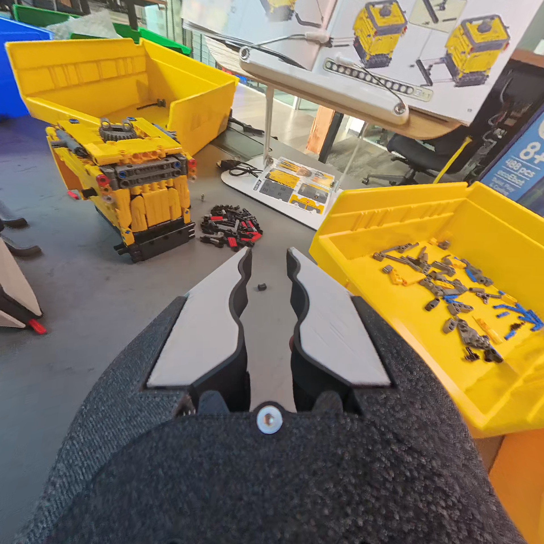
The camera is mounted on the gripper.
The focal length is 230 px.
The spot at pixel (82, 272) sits 22 cm from the camera.
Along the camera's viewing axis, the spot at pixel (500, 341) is 27 cm out.
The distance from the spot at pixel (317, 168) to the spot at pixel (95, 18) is 51 cm.
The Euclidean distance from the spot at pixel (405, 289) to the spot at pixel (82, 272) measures 36 cm.
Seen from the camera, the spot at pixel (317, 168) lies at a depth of 52 cm.
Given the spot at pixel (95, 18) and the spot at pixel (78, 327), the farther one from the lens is the spot at pixel (95, 18).
